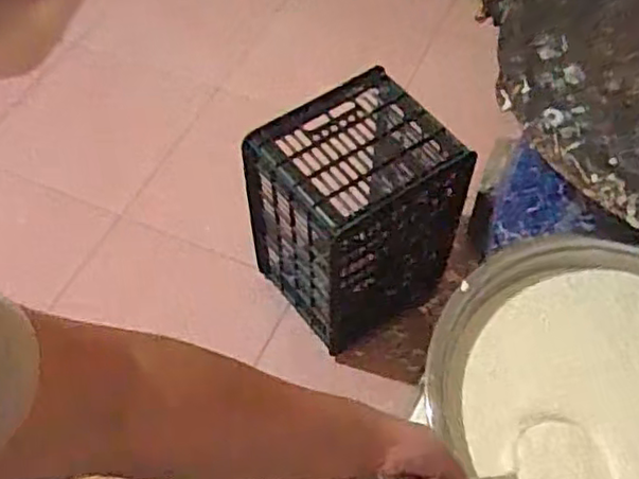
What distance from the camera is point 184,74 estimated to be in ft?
6.603

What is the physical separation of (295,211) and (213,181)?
1.900 ft

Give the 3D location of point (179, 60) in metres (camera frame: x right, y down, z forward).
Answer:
(-0.420, -0.536, 2.089)

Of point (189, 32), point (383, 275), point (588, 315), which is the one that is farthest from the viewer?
point (189, 32)

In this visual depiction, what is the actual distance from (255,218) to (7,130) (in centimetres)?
88.7

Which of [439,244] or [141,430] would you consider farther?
[439,244]

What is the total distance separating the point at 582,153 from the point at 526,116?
4.26 inches

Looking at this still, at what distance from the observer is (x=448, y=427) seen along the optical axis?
0.740 meters

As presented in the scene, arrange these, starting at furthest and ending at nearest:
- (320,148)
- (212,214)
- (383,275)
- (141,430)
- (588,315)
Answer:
(212,214) > (383,275) > (320,148) > (588,315) > (141,430)

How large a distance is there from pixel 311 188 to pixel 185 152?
2.340 feet

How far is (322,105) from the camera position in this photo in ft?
4.209

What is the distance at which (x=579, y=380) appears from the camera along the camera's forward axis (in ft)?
2.589

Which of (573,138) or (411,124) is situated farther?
(411,124)

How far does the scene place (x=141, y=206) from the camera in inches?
70.22

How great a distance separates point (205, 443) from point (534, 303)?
52.2 centimetres

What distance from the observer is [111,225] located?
1736 mm

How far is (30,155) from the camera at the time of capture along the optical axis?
74.99 inches

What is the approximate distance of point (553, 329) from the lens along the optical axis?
81.9 centimetres

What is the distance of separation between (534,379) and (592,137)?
0.979ft

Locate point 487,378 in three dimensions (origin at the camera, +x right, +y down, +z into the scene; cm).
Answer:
(19.1, 15.8, 78.8)

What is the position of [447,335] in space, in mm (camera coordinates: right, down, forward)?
(144, 107, 777)

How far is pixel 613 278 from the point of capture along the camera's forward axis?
32.95 inches

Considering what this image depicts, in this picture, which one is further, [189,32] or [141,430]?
[189,32]
